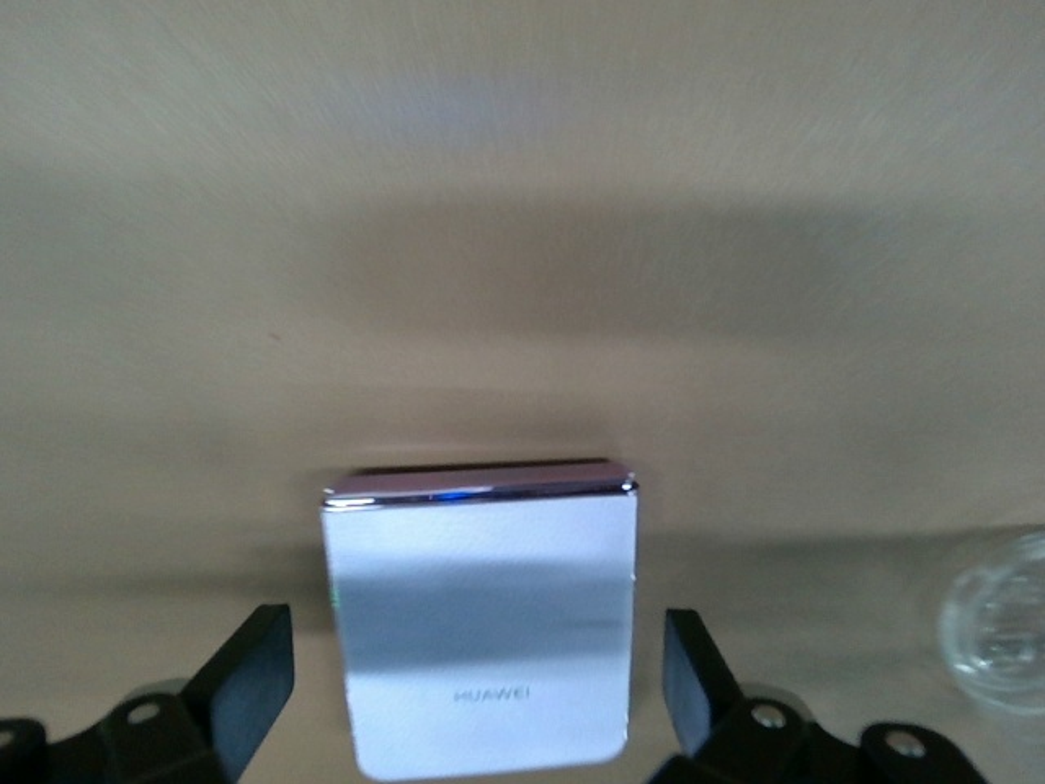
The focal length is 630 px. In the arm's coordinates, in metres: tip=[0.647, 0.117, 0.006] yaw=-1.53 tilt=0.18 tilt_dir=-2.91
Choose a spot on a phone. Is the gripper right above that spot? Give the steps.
Phone: pixel (479, 631)
Going straight down, the gripper lands at: (485, 624)
Offset right in the picture ~ -0.002 m
Offset up in the picture ~ 0.000 m
Picture right, in the arm's axes = (cos(yaw), sin(yaw)) = (cos(-1.53), sin(-1.53)) = (0.041, -0.999)
Picture up, in the arm's axes = (-sin(yaw), cos(yaw)) = (0.999, 0.041)
Move = offset right * picture right + offset up * picture up = -0.002 * (0.041, -0.999) + 0.000 * (0.999, 0.041) = (0.000, 0.002) m
Target = tip + move = (0.647, 0.117) + (0.000, 0.002) = (0.647, 0.119) m
Distance to move = sqrt(0.000**2 + 0.002**2) = 0.002 m
Lined up (within 0.02 m)? 0.002 < 0.02, so yes
